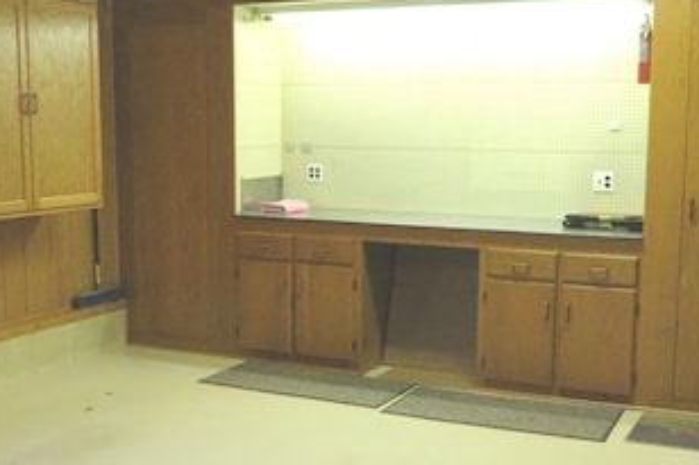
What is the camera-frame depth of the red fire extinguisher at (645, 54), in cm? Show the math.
Opposite edges: (647, 15), (642, 85)
Physical size across the view ≈ 34.1 cm
Apparent size = √((647 − 642)² + (85 − 15)²) = 70 px
Focal length ≈ 1020 px
Depth = focal length × physical size ÷ apparent size = 1020 × 34.1 ÷ 70 = 496.9 cm
